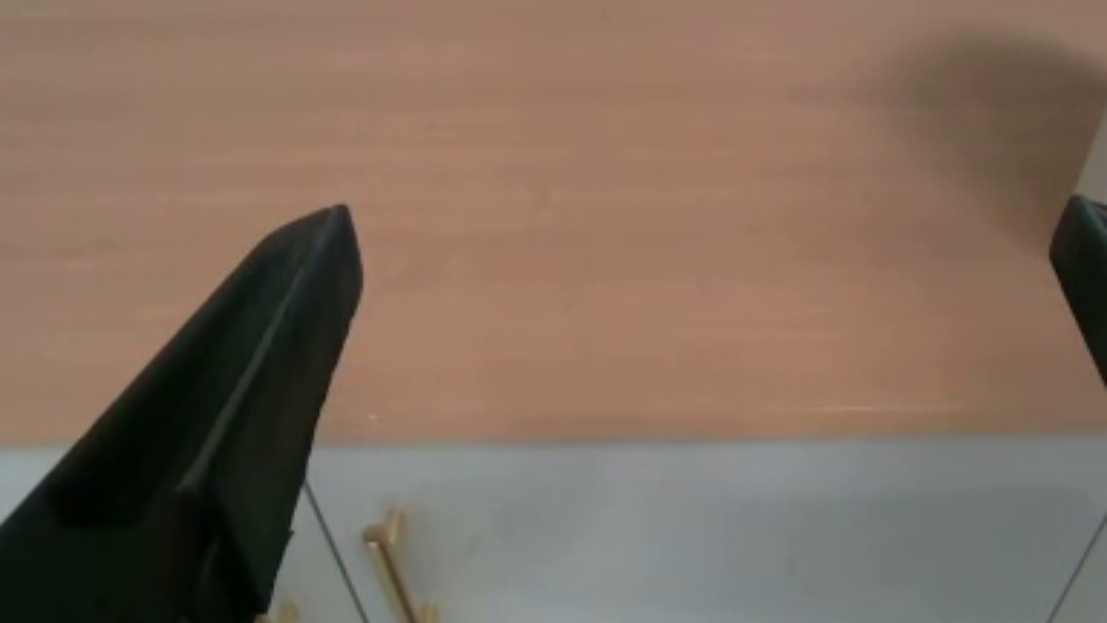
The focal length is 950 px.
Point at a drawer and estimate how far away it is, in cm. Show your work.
Pixel: (756, 598)
Edge pixels: (361, 605), (1058, 592)
Apparent size = √((1058 - 361)² + (605 - 592)²) = 697 px
Physical size ≈ 39.5 cm
Depth = focal length × physical size / apparent size = 950 × 39.5 / 697 = 53.8 cm
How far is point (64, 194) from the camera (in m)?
0.52
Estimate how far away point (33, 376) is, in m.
0.41
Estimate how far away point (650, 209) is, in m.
0.50
